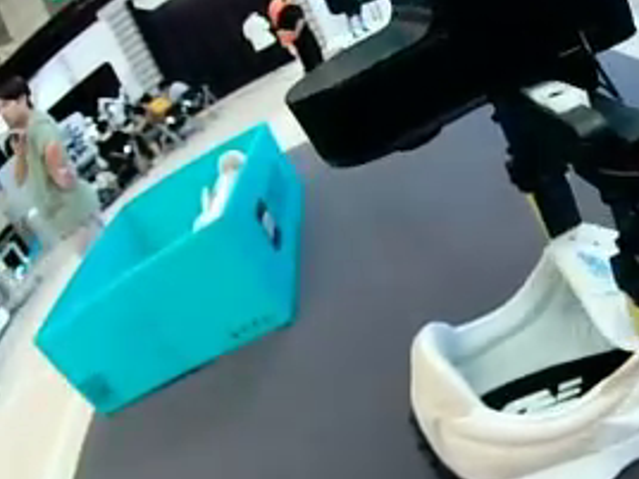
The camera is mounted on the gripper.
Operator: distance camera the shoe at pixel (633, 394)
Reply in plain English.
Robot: Maybe 0.189 m.
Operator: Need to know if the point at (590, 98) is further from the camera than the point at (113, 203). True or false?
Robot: false
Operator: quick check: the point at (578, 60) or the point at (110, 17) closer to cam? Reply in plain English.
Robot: The point at (578, 60), by the look of it.
